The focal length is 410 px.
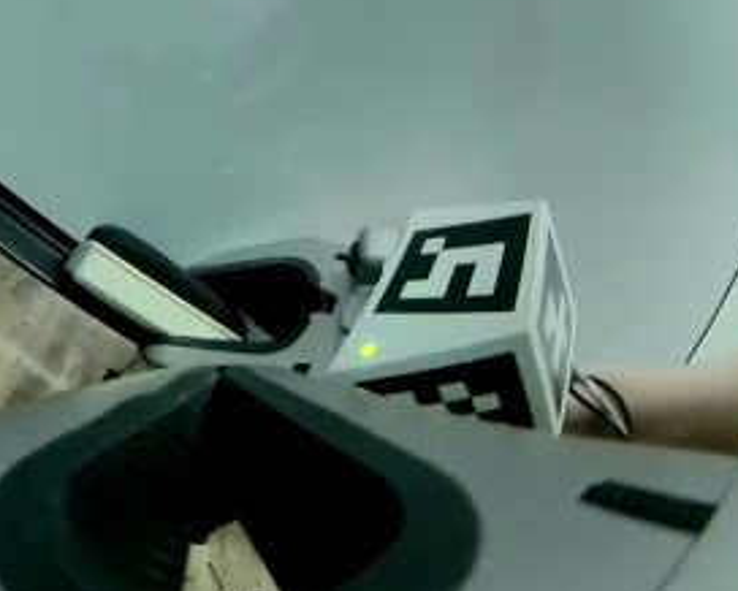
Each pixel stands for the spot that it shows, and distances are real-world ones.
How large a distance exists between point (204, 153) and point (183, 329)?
100 mm

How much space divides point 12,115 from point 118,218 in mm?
86

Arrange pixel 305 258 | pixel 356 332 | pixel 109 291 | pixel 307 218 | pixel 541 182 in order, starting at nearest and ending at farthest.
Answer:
pixel 356 332, pixel 109 291, pixel 305 258, pixel 307 218, pixel 541 182

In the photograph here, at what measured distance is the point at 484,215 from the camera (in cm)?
16.5

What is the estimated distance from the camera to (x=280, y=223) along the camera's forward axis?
0.822 feet

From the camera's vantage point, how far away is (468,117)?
0.282 m

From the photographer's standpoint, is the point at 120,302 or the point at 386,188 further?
the point at 386,188

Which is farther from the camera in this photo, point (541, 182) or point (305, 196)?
point (541, 182)

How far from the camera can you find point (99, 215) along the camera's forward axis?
0.638 feet

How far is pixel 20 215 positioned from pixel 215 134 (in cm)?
12.4

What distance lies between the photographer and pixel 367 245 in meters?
0.177

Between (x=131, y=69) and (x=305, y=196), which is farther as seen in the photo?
(x=305, y=196)

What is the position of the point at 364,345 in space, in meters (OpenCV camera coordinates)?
(-0.001, 0.016, 0.139)

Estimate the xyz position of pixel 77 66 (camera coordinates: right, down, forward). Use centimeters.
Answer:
(-14.6, -11.5, 15.1)

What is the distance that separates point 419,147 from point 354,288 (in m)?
0.135

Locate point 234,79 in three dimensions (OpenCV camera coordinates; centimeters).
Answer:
(-6.9, -11.8, 19.6)

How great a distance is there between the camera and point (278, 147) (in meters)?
0.227

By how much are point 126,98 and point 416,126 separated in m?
0.185

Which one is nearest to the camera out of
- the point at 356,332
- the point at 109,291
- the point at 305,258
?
the point at 356,332

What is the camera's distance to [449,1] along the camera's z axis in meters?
0.237

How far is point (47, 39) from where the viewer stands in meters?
0.136

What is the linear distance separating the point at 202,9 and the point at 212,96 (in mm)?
50

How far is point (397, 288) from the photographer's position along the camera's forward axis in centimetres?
15.4
